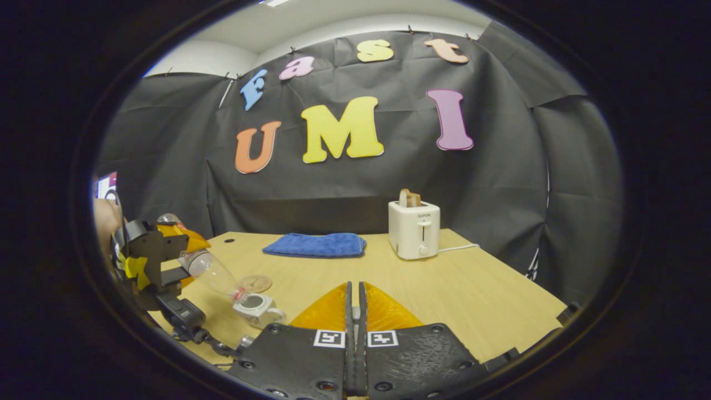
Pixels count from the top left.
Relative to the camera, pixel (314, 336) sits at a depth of 0.07 meters.
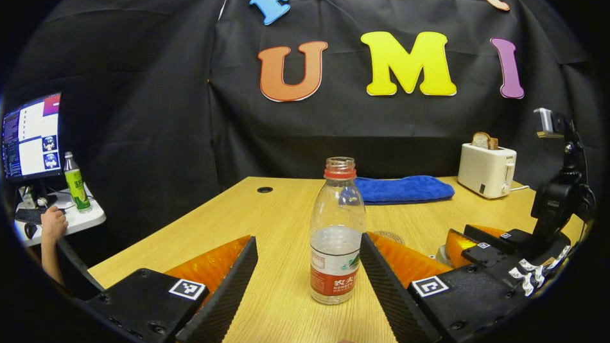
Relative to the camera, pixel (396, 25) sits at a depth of 0.49 meters.
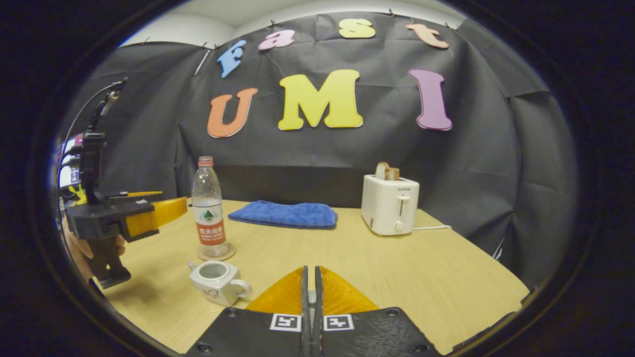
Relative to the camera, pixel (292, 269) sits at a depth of 0.30 meters.
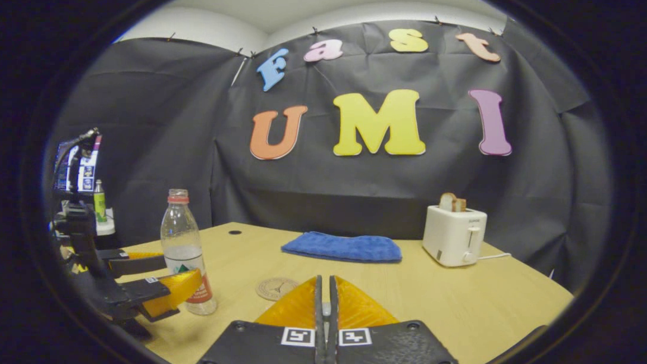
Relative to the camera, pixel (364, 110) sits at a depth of 0.78 meters.
